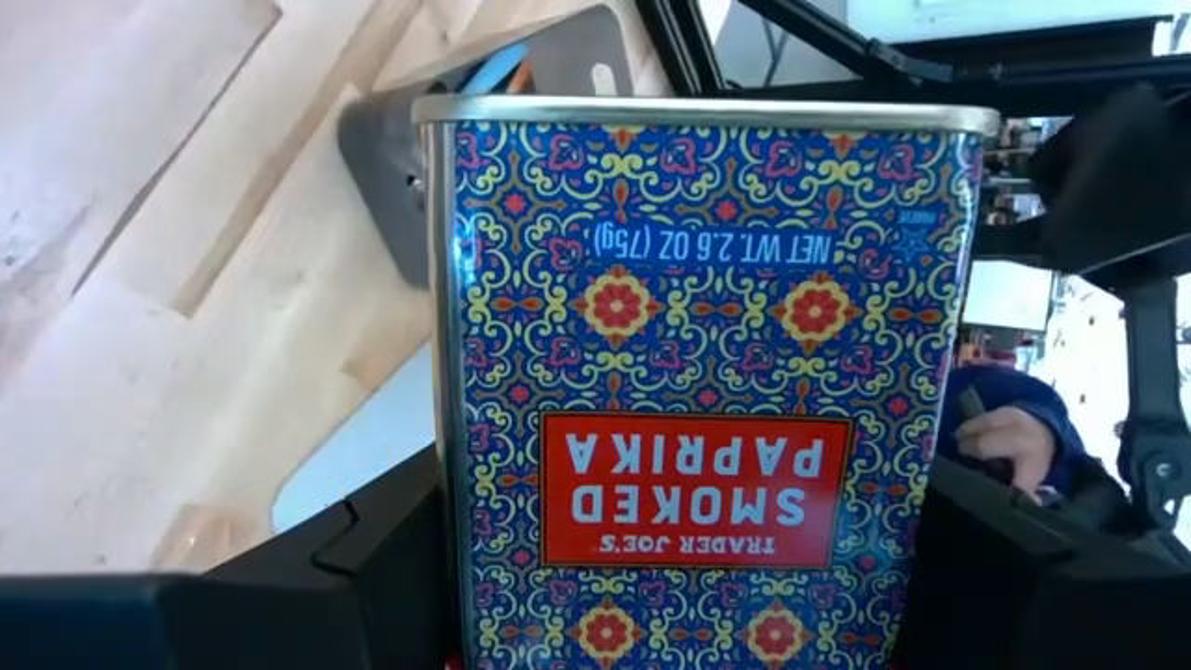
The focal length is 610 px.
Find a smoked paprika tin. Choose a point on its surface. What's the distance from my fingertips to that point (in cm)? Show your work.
Where the fingertips would meet: pixel (656, 446), depth ≈ 11.0 cm
Smoked paprika tin: pixel (700, 250), depth ≈ 6.5 cm
Forward = object depth - fingertip depth = 6.5 - 11.0 = -4.5 cm
Right of the fingertips ≈ 0.1 cm
Down from the fingertips ≈ -2.9 cm
Distance = sqrt(forward^2 + right^2 + down^2) = sqrt((-4.5)^2 + 0.1^2 + (-2.9)^2) = 5.4 cm
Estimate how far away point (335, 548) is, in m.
0.063
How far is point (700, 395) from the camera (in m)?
0.069
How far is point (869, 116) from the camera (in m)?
0.061
